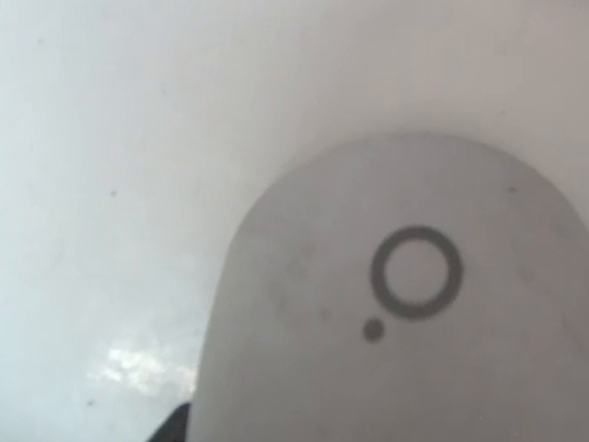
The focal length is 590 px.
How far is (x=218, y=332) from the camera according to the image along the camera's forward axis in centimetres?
8.3

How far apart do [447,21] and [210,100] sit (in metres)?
0.038

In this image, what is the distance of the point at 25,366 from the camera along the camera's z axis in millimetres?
117

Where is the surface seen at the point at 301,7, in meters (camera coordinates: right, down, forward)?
(0.001, -0.030, 0.087)

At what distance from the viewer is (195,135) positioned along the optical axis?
9.7cm

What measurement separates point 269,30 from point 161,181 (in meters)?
0.029

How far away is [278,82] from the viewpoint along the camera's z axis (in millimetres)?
92

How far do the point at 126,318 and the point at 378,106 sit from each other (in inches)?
2.11

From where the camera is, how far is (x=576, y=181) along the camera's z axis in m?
0.089

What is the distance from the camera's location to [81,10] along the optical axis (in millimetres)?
93

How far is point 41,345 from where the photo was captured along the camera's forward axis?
115mm

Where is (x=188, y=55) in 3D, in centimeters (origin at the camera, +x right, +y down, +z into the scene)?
(-1.6, -2.4, 9.3)

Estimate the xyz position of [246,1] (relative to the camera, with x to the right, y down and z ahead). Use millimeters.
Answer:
(-7, -31, 88)

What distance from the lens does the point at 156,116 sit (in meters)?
0.097

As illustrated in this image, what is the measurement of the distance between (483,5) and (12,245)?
8.3cm

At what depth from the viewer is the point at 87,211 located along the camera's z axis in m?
0.105

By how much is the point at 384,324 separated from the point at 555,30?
0.157 ft

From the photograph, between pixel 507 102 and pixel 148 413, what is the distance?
0.078m
